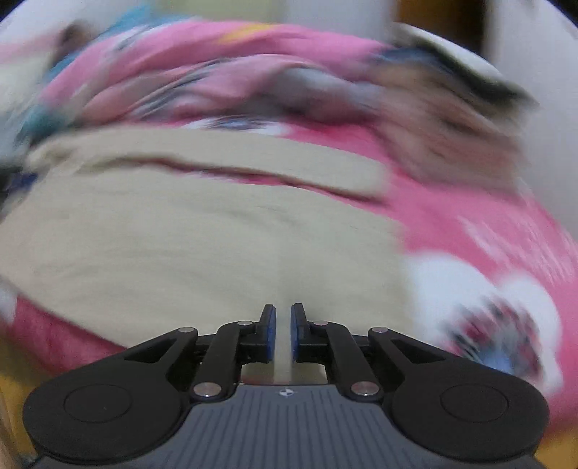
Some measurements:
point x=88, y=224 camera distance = 0.22 m.
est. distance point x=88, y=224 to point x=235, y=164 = 0.18 m.
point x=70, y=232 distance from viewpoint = 0.21 m.
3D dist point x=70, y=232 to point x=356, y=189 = 0.31 m.
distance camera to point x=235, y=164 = 0.31 m.
